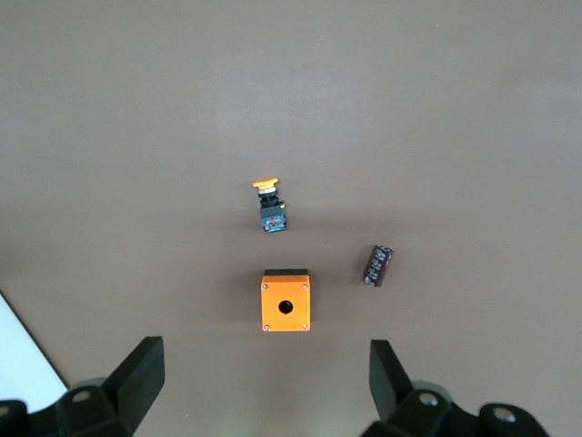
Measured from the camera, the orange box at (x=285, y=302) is 54 cm away.
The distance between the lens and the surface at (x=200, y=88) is 52 cm.
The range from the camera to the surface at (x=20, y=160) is 54 cm.
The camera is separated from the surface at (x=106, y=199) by 56 cm.
